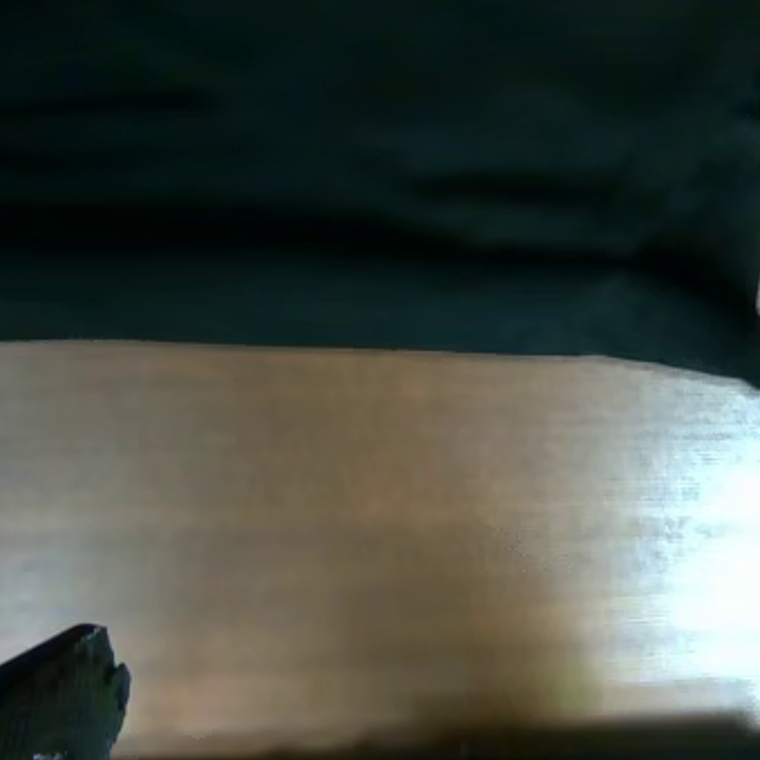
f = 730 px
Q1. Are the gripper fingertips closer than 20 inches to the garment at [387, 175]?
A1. yes

